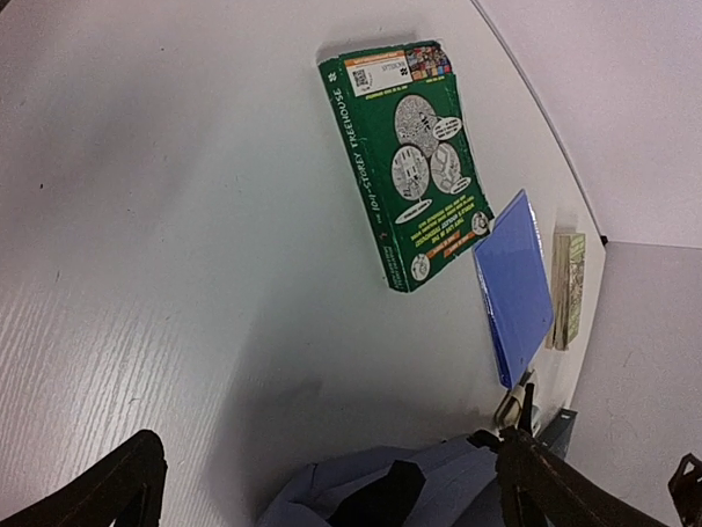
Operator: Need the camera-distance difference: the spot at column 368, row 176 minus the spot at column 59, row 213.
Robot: roughly 0.123 m
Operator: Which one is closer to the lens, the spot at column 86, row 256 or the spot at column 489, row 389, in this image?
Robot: the spot at column 86, row 256
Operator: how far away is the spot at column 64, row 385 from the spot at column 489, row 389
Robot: roughly 0.480 m
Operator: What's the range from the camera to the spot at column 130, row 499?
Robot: roughly 0.072 m
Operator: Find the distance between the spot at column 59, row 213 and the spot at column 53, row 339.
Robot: roughly 0.070 m
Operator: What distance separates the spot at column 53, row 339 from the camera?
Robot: roughly 0.172 m
